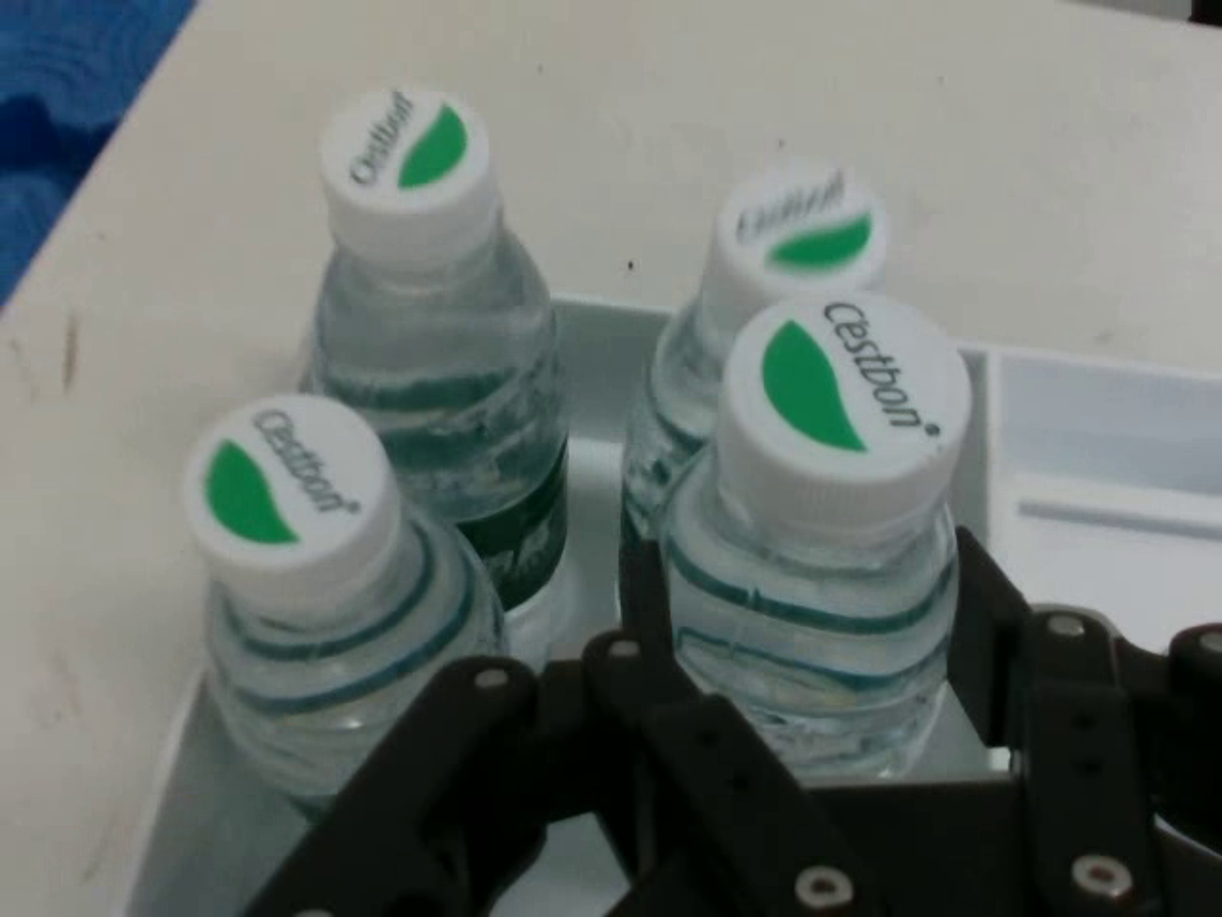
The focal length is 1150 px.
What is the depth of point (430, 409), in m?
0.241
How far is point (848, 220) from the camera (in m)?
0.206
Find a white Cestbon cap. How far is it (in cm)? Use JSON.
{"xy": [846, 392], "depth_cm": 15.6}
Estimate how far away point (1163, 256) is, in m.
0.453
